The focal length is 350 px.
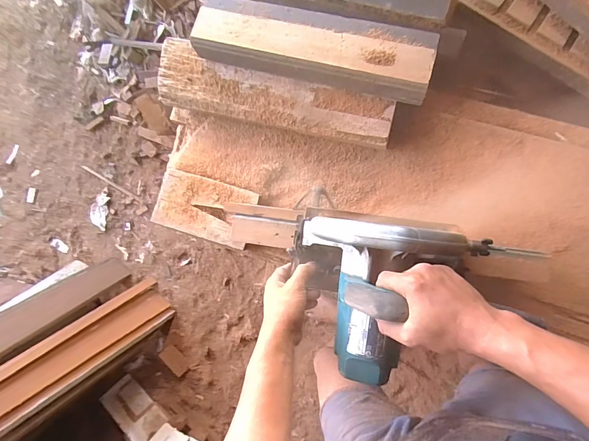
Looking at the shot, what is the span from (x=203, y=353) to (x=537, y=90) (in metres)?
1.32

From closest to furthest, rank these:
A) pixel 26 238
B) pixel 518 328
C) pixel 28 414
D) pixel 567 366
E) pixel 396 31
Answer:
pixel 567 366 < pixel 518 328 < pixel 396 31 < pixel 28 414 < pixel 26 238

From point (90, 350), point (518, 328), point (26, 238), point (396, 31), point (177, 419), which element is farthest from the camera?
point (26, 238)

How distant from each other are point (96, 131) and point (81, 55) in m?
0.29

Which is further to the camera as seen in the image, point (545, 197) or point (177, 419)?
point (177, 419)

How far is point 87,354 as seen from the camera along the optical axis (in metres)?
1.16

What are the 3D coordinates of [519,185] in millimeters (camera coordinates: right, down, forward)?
(407, -62, 603)

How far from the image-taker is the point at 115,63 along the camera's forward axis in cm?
138.7

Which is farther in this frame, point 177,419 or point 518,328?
point 177,419

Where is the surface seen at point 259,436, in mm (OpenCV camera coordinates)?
(-37, 236, 386)

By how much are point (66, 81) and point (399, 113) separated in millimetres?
1413

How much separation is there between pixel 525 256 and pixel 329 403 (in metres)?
0.44

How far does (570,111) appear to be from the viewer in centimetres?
62.9

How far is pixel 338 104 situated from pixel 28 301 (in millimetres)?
1222

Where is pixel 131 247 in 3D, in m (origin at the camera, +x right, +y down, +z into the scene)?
(-0.636, 0.106, 1.438)

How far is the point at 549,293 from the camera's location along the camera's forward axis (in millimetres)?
589

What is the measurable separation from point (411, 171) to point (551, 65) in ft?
1.02

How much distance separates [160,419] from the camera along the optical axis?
4.524 feet

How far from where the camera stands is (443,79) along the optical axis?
0.63m

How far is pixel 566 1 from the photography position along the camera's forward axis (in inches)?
23.42

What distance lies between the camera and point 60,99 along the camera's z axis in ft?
4.88

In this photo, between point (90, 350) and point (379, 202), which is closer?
point (379, 202)

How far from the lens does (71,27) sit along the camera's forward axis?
1.46m
